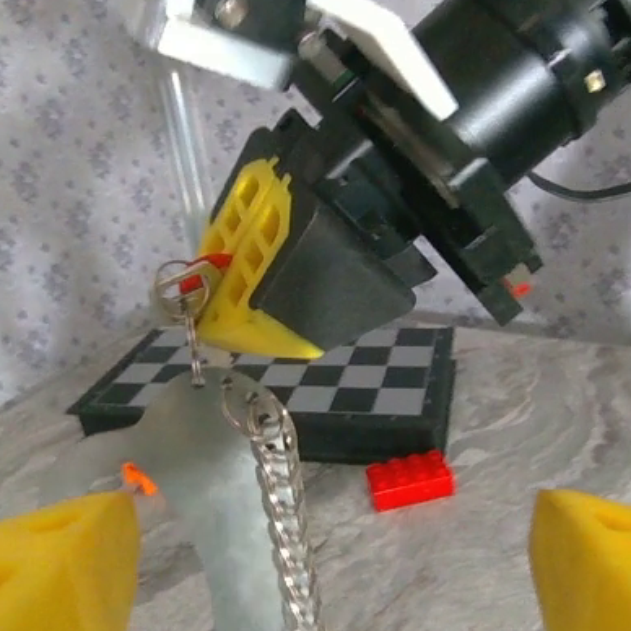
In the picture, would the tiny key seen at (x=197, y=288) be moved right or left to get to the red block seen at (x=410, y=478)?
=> Right
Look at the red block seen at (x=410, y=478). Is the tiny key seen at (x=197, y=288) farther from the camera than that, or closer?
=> Closer
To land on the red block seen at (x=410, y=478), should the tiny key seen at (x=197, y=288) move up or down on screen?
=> Down
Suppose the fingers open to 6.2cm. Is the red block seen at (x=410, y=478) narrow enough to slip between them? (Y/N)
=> Y
